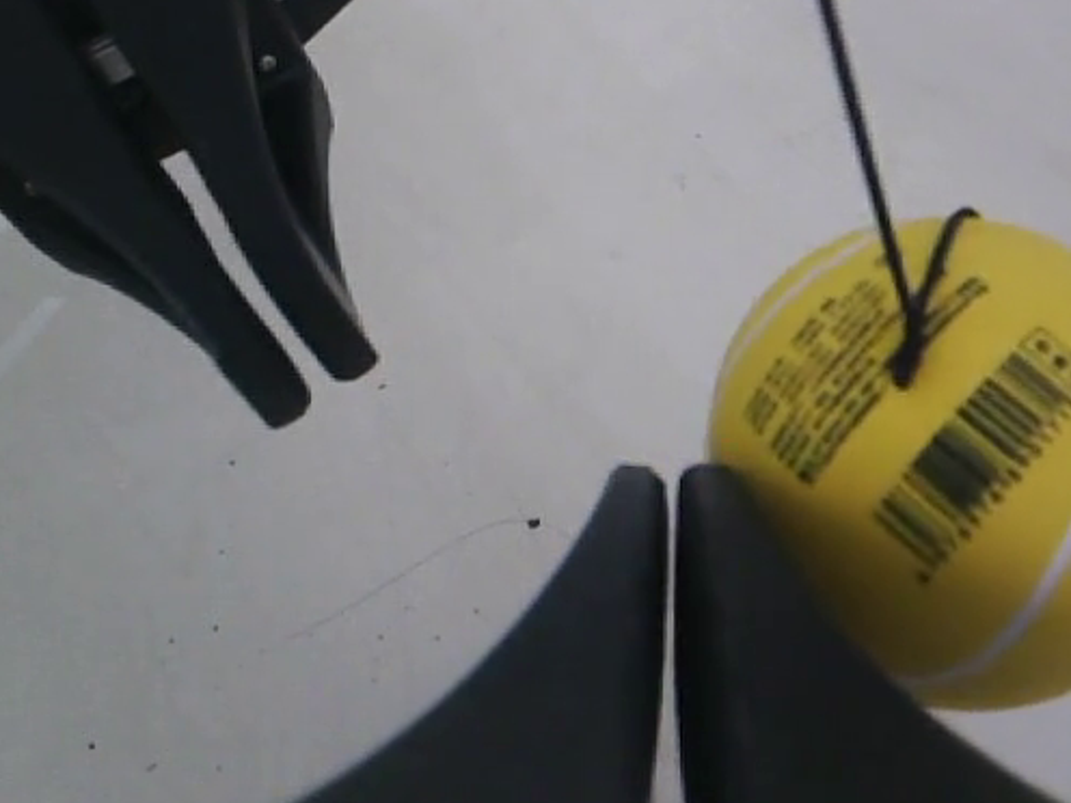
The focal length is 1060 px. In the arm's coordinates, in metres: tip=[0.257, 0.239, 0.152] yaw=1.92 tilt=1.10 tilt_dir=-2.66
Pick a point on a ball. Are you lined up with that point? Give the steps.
Ball: pixel (979, 473)
Spot straight below the gripper: below the picture
Gap right in the picture ≈ 0.033 m
Gap up in the picture ≈ -0.003 m
Picture right, in the arm's axes = (cos(yaw), sin(yaw)) = (cos(1.92), sin(1.92)) = (-0.342, 0.940)
Picture up, in the arm's axes = (-sin(yaw), cos(yaw)) = (-0.940, -0.342)
Move = gap right × picture right + gap up × picture up = 0.033 × (-0.342, 0.940) + (-0.003) × (-0.940, -0.342) = (-0.008, 0.032) m
New position = tip + move = (0.257, 0.239) + (-0.008, 0.032) = (0.249, 0.271) m
Distance to move = √((-0.008)² + 0.032²) = 0.033 m
Lined up (within 0.02 m)? 0.033 ≥ 0.02, so no
